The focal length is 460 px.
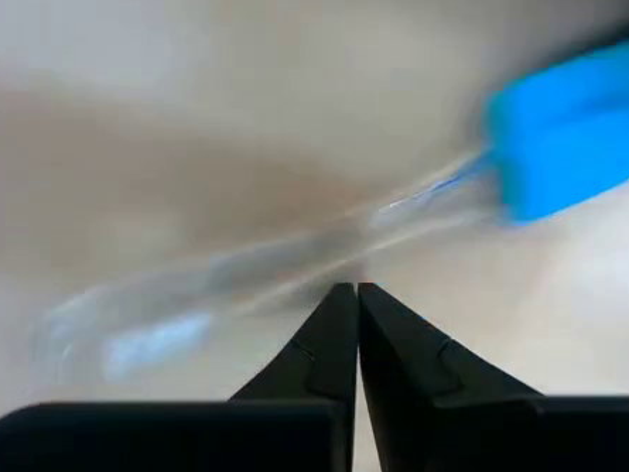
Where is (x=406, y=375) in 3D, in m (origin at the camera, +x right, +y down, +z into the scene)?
(0.014, 0.021, 0.070)

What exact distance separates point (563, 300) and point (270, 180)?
0.087 metres

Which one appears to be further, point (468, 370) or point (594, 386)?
point (594, 386)

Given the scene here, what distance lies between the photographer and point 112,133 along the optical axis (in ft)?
0.289

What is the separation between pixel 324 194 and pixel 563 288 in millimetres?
72

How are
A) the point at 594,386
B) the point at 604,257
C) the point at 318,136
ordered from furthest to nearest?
1. the point at 594,386
2. the point at 604,257
3. the point at 318,136

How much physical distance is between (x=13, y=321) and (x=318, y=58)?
0.087 m

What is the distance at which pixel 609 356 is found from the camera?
0.450 feet

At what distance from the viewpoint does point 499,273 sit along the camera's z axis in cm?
11.7

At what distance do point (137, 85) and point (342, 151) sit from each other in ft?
0.136

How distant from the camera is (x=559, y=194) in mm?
101

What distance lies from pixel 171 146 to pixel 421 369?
6.2 centimetres

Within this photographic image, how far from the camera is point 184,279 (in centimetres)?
10.4

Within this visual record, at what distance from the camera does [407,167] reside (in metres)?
0.100

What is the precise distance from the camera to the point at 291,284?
10.9cm

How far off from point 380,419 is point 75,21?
3.57 inches

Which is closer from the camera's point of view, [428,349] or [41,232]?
[428,349]

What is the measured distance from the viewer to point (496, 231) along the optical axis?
0.111m

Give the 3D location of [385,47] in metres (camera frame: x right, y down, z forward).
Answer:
(0.014, -0.037, 0.089)

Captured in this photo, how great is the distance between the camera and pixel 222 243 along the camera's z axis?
0.102m

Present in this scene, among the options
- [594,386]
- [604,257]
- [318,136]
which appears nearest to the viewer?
[318,136]

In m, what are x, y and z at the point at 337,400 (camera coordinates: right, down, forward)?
(0.003, 0.021, 0.058)
